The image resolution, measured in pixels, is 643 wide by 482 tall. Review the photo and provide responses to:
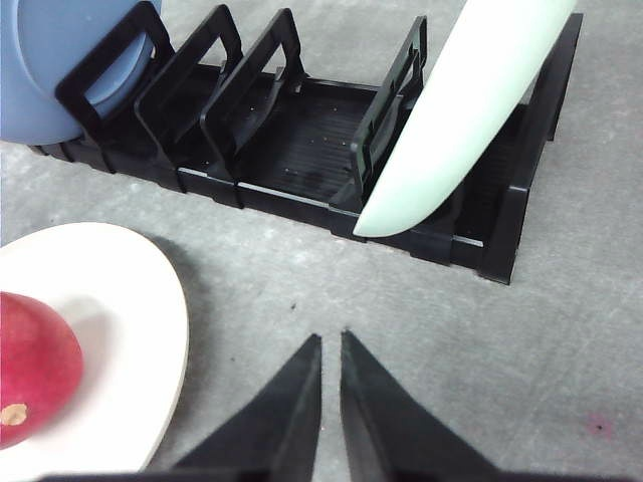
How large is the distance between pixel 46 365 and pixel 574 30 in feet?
1.01

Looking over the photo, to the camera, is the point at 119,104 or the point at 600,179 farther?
the point at 119,104

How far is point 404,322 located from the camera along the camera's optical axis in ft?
0.80

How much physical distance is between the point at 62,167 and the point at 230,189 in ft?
0.59

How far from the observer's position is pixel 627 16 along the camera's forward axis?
331 millimetres

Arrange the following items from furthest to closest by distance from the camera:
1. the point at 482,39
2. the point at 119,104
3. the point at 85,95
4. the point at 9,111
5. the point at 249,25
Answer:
the point at 249,25 → the point at 119,104 → the point at 85,95 → the point at 9,111 → the point at 482,39

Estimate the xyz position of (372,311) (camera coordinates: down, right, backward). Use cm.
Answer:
(4.0, 2.3, -25.0)

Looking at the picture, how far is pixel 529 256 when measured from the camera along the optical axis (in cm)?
24.7

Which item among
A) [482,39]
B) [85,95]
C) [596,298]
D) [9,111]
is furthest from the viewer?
[85,95]

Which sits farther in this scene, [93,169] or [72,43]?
[93,169]

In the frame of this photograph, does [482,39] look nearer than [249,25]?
Yes

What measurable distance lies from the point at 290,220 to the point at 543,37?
0.19 meters

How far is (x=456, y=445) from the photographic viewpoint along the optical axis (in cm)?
7.3

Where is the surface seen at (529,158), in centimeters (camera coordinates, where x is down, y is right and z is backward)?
(-3.4, 8.2, -18.8)

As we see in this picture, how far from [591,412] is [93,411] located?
0.826ft

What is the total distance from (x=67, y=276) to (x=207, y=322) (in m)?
0.12

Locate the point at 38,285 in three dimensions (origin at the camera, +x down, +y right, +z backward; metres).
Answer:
(0.031, -0.198, -0.310)

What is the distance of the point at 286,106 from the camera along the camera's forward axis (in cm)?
33.5

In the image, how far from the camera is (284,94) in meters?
0.33

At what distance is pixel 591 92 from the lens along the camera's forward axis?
299mm

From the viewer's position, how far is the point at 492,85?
0.13 metres

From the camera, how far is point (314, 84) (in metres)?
0.33

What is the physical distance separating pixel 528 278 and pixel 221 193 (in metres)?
0.20
